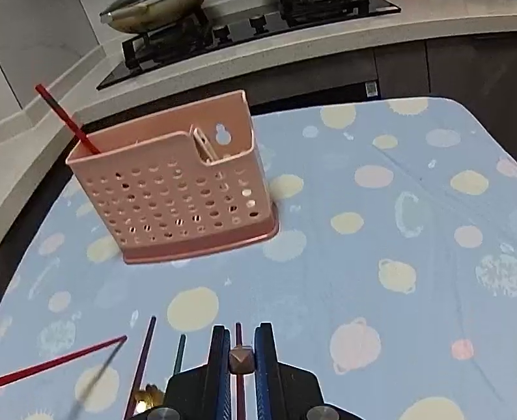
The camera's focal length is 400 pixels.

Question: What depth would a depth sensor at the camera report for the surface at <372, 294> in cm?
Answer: 33.6

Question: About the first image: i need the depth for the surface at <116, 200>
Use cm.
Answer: 40.0

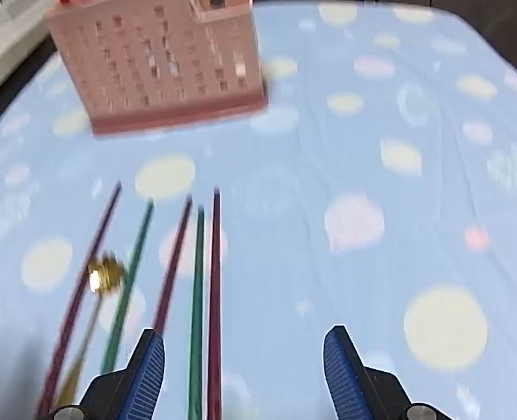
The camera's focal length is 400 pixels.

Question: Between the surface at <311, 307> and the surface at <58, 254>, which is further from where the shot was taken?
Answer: surface at <58, 254>

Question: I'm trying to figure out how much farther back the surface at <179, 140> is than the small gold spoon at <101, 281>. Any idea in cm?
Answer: 11.3

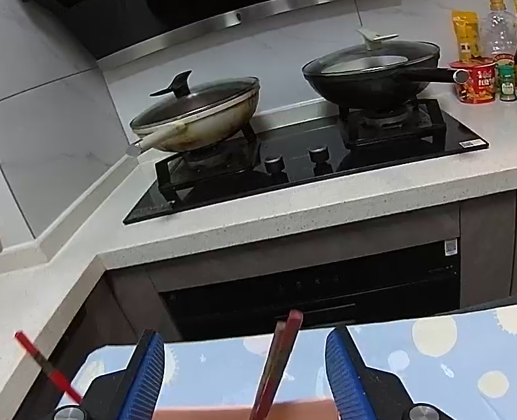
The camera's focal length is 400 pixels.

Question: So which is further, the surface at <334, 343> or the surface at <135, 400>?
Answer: surface at <334, 343>

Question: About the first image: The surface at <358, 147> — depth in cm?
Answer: 51.8

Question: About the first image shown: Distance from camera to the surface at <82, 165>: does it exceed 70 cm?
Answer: No

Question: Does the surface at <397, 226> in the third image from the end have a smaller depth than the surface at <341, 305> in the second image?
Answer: No

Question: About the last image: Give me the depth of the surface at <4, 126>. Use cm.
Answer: 71.3

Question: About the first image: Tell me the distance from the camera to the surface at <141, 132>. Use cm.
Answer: 41.2

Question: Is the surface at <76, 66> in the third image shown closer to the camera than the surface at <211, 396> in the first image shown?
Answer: No

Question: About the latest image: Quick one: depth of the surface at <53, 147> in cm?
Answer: 87.3

